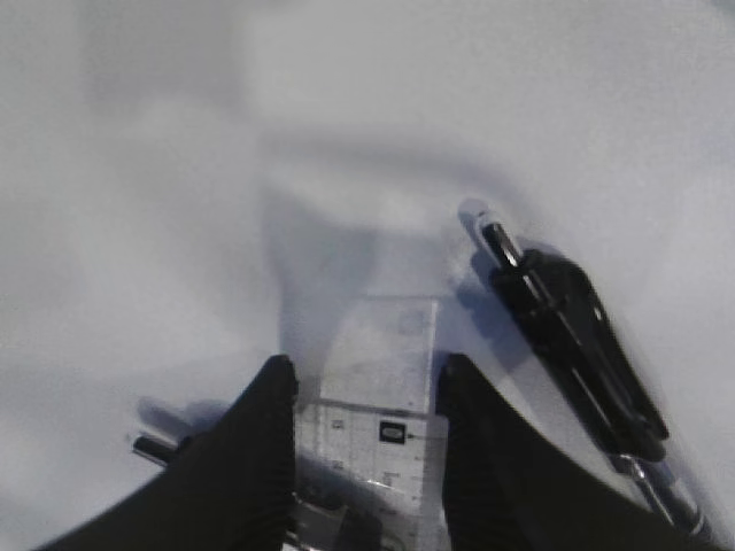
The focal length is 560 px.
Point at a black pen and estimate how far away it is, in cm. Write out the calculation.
Location: (549, 297)
Opposite edges: (567, 397), (626, 358)
Span in pixels = sqrt((626 - 567)^2 + (397 - 358)^2) = 71 px
Actual span: about 1.4 cm
Distance = focal length * actual span / span in pixels = 560 * 1.4 / 71 = 11.0 cm
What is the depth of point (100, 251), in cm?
12.0
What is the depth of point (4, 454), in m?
0.141
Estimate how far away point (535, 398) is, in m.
0.120
